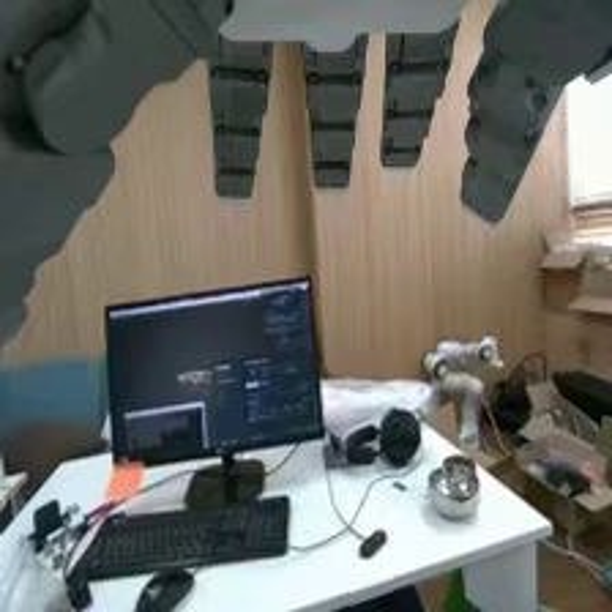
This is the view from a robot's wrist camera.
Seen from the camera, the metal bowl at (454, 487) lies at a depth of 0.8m.
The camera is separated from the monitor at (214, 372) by 1.0m.
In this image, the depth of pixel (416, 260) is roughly 2.8m.
